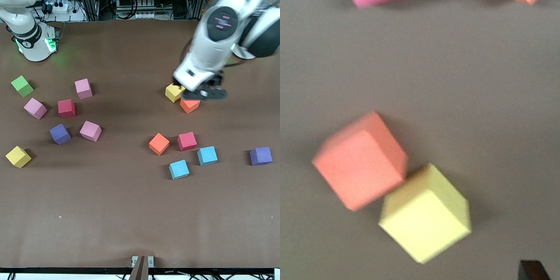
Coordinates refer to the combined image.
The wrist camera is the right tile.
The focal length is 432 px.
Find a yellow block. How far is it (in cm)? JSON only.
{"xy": [424, 213], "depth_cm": 41.2}
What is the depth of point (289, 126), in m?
0.45
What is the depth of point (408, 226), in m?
0.42
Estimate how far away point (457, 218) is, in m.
0.42
